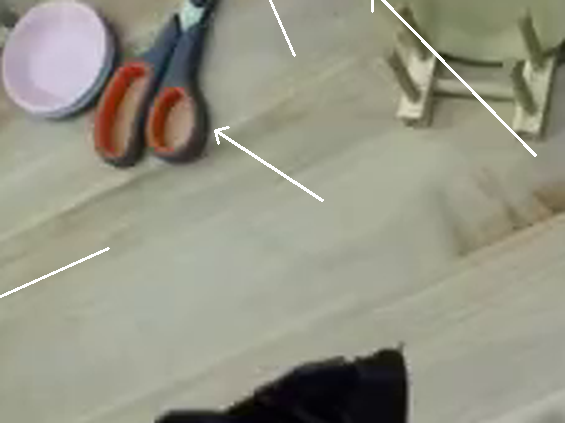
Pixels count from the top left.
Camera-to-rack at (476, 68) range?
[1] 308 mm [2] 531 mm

2

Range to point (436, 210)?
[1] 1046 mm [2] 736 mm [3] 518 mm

3

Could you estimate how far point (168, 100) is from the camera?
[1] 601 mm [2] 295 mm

1

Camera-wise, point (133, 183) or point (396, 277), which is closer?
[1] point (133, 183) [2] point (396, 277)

2

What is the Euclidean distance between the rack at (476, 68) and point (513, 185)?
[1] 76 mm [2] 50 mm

1

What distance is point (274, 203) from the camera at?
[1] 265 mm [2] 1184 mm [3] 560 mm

3

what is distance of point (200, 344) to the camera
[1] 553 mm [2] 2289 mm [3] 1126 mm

1

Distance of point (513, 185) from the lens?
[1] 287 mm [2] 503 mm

2

